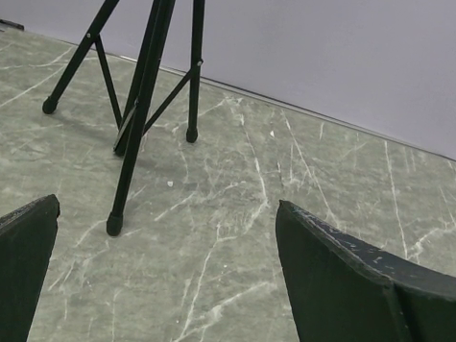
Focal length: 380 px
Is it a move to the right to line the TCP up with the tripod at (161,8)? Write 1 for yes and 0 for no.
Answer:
0
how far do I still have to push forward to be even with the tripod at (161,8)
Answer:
roughly 25.0 cm
